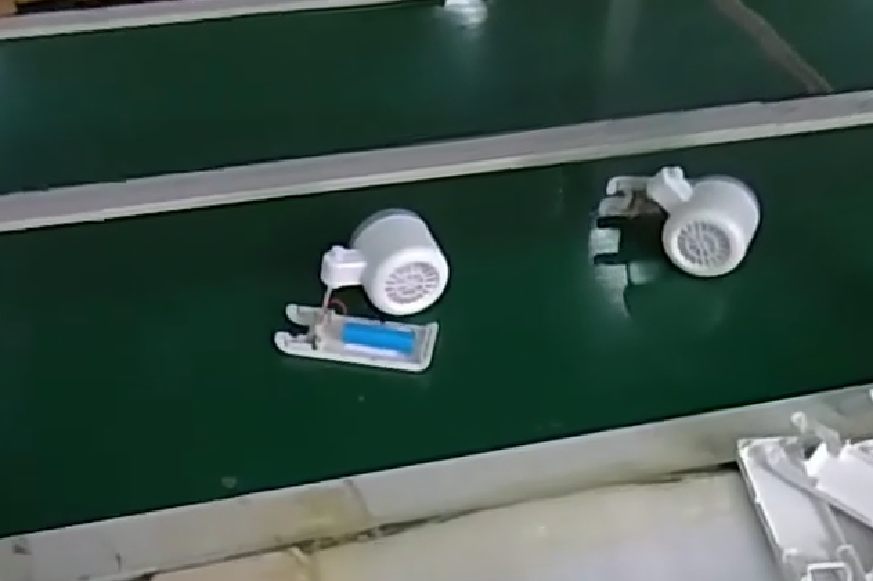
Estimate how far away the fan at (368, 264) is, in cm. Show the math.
Edges: (273, 335), (438, 334)
True size ≈ 11.4 cm
Size in pixels = sqrt((438 - 273)^2 + (335 - 334)^2) = 165 px
Focal length ≈ 950 px
Depth = focal length * true size / size in pixels = 950 * 11.4 / 165 = 65.6 cm
